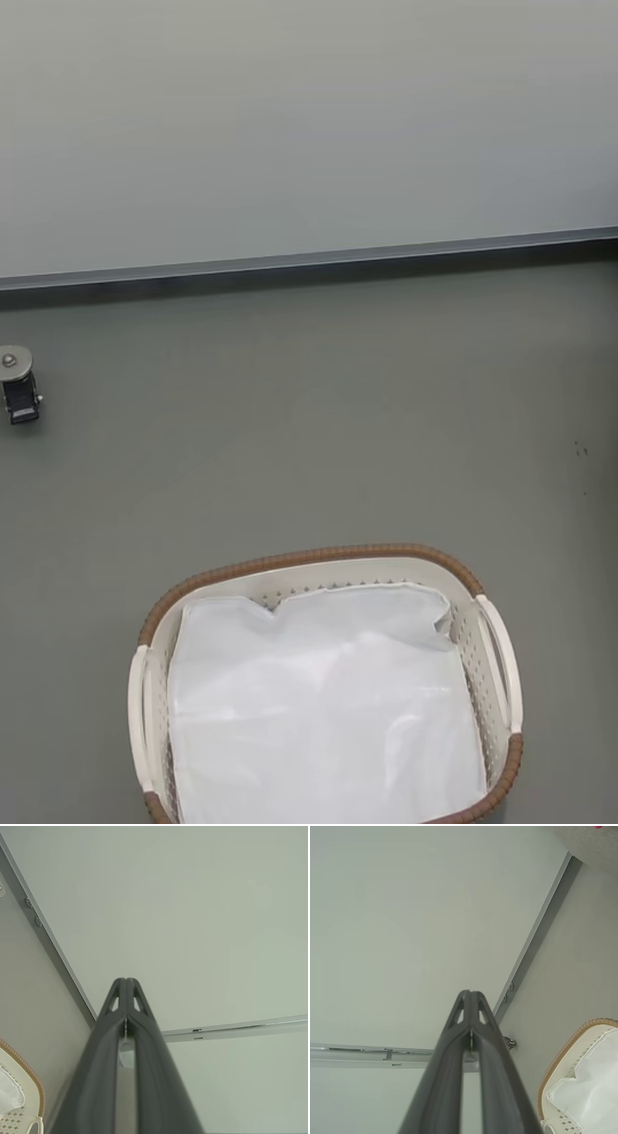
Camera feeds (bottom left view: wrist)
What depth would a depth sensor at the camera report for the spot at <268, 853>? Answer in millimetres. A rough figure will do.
561mm
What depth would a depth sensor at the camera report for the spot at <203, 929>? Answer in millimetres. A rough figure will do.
686mm
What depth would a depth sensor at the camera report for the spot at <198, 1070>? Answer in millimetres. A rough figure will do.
1089mm
